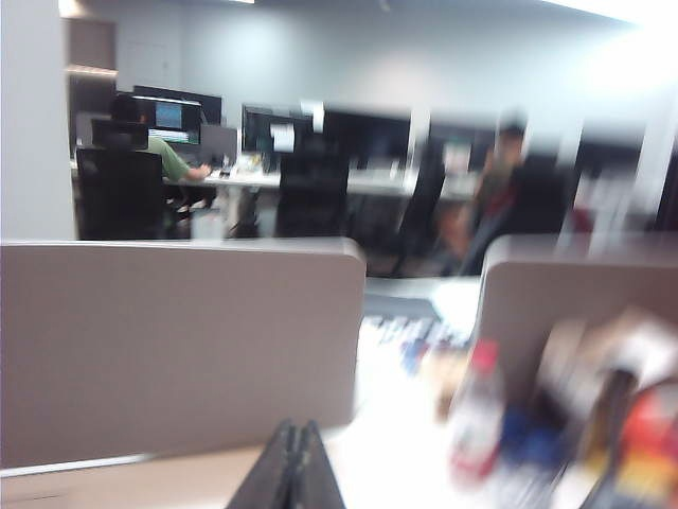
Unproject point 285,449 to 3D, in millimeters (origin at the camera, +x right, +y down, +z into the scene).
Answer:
(-11, 36, 89)

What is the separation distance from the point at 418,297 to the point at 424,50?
347.3 centimetres

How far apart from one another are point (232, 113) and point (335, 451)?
13.759 ft

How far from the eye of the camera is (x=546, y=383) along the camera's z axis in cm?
69.1

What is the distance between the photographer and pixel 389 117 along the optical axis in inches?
144.10

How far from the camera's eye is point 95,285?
62.0cm

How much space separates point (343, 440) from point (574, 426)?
0.343 m

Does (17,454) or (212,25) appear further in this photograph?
(212,25)

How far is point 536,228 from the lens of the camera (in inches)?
90.38

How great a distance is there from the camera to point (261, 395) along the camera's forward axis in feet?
2.403

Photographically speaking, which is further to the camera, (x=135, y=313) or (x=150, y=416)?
(x=150, y=416)

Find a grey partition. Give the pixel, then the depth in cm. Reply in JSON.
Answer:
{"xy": [180, 338], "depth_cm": 67.0}

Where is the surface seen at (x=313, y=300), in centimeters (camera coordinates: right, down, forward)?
(-4.6, 6.9, 69.8)

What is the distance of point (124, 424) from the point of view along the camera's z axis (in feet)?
2.289

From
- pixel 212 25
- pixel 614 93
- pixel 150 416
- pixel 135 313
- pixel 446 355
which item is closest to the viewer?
pixel 135 313

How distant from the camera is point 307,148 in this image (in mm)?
3187

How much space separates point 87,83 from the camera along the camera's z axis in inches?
176.69

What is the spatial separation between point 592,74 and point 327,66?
225.4cm
